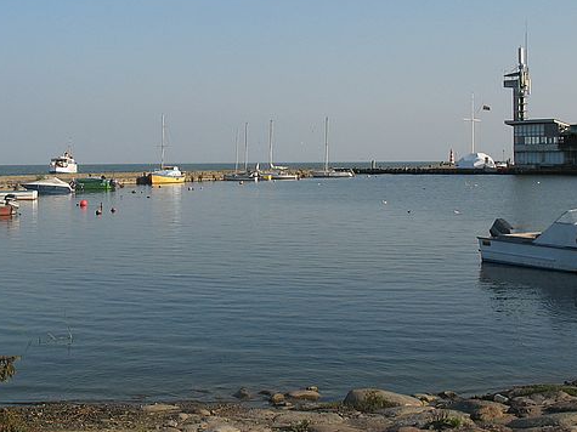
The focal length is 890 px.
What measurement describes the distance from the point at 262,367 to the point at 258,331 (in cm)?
350

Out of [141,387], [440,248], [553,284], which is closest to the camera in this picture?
[141,387]

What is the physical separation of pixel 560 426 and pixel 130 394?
720 centimetres

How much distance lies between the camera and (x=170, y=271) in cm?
3245

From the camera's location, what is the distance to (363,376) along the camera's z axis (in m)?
16.8

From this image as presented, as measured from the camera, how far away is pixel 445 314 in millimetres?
24276

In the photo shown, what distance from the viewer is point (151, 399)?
48.3ft

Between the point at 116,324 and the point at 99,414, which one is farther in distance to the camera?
the point at 116,324

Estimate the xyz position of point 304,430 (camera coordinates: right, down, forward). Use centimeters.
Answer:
(21, 282, 1191)

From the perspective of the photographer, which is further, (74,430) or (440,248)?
(440,248)

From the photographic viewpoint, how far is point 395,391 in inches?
626

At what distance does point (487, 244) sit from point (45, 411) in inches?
1045

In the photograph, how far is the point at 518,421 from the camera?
1198 centimetres

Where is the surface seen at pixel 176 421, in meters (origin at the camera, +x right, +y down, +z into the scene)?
(-1.56, 2.87, 12.58)

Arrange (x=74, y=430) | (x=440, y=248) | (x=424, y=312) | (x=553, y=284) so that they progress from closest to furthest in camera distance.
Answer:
(x=74, y=430)
(x=424, y=312)
(x=553, y=284)
(x=440, y=248)

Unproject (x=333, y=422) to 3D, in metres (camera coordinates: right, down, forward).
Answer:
(0.62, 2.86, 12.50)

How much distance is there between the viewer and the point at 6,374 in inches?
463

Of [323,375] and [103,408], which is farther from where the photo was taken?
[323,375]

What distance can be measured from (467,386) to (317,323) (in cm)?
623

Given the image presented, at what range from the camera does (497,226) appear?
38455mm

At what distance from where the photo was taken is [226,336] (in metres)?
20.2

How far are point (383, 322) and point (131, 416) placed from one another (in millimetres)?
10592

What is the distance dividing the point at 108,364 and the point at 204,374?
201cm
